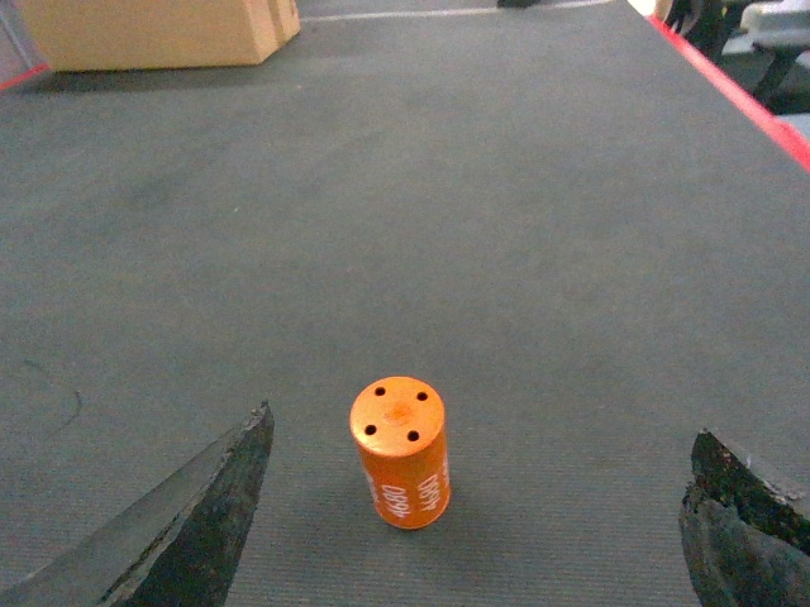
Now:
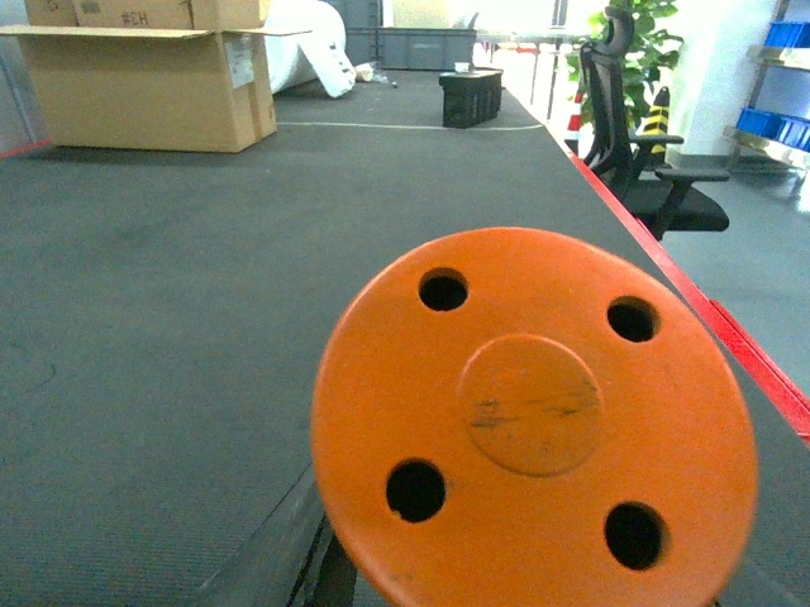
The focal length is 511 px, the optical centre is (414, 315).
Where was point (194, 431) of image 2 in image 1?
[263, 500]
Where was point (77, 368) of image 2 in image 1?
[105, 398]
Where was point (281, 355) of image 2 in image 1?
[359, 367]
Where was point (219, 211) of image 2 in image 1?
[250, 148]
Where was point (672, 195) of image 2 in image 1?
[771, 71]
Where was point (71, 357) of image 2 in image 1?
[96, 380]
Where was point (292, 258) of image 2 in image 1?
[349, 211]
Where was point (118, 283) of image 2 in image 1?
[142, 262]
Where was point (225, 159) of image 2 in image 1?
[247, 75]
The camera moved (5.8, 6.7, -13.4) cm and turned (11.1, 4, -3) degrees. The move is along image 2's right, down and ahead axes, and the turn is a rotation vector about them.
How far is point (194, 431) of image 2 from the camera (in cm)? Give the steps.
Match in image 1: (263, 500)
Lens distortion: small
Corrected for the turn = (263, 500) rotated by (-11.1, -4, 3) degrees = (193, 618)
Parallax in y = 618 - 431 = 187 px
Pixels from centre = 618 - 315 = 303 px
Depth = (focal length · move down - pixels from centre · move ahead) / parallax = (511 · 6.7 - 303 · (-13.4)) / 187 = (3423.7 - (-4060.2)) / 187 = 7483.9 / 187 = 40.0 cm
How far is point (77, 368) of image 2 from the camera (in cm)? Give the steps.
Match in image 1: (105, 398)
Lens distortion: small
Corrected for the turn = (105, 398) rotated by (-11.1, -4, 3) degrees = (29, 492)
Parallax in y = 492 - 368 = 124 px
Pixels from centre = 492 - 315 = 177 px
Depth = (focal length · move down - pixels from centre · move ahead) / parallax = (511 · 6.7 - 177 · (-13.4)) / 124 = (3423.7 - (-2371.8)) / 124 = 5795.5 / 124 = 46.7 cm
